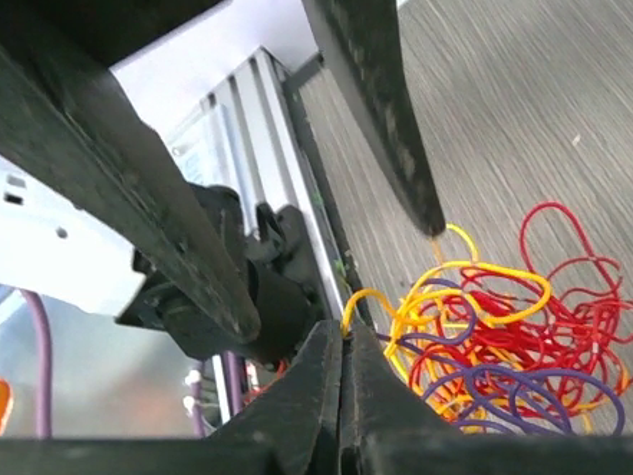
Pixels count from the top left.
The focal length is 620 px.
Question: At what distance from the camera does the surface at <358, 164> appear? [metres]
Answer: 0.48

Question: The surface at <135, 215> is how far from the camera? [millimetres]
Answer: 122

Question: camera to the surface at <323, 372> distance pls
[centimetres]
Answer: 11

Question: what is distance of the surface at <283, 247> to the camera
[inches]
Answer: 19

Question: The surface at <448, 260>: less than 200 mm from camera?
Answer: no

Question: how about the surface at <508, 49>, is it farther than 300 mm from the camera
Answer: yes

